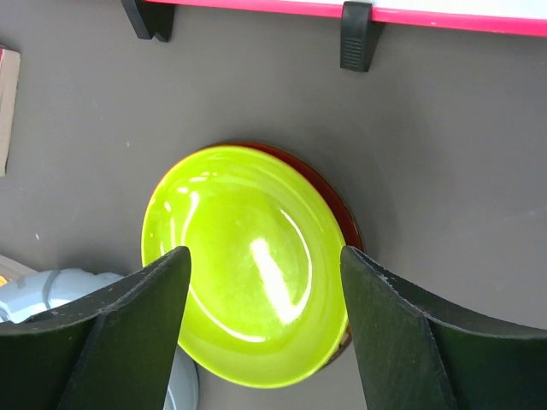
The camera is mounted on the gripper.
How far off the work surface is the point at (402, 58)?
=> 0.0 cm
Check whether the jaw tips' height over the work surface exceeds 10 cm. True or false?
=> false
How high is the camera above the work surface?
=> 19.8 cm
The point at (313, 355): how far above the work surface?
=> 3.2 cm
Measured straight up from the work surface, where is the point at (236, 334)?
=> 2.2 cm
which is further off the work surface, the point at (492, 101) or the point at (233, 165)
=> the point at (233, 165)
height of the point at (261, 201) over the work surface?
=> 1.8 cm
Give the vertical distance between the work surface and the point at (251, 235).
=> 1.6 cm
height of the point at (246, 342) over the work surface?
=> 2.3 cm
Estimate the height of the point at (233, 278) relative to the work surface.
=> 1.7 cm
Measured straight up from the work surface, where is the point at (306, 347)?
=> 3.0 cm
